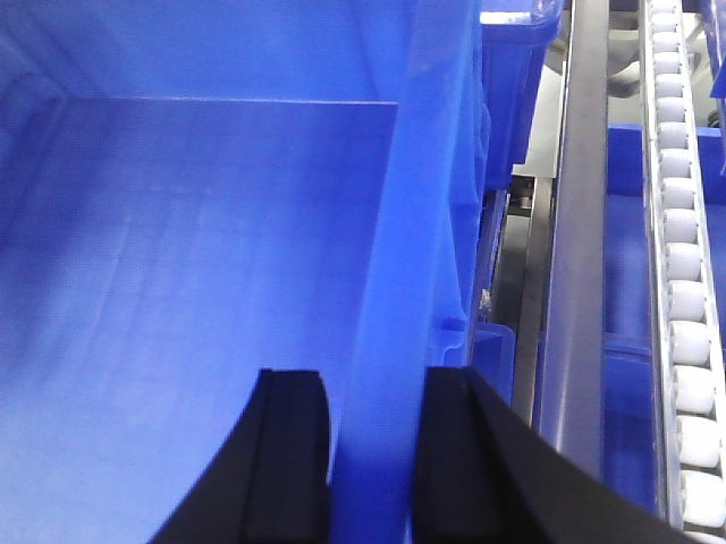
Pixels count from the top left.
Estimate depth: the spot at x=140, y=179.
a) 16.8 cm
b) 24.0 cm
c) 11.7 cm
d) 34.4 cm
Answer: d)
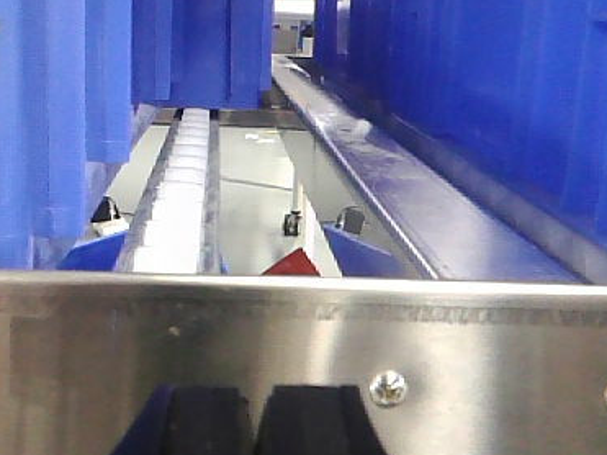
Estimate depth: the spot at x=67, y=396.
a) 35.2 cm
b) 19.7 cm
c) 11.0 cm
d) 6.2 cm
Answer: b)
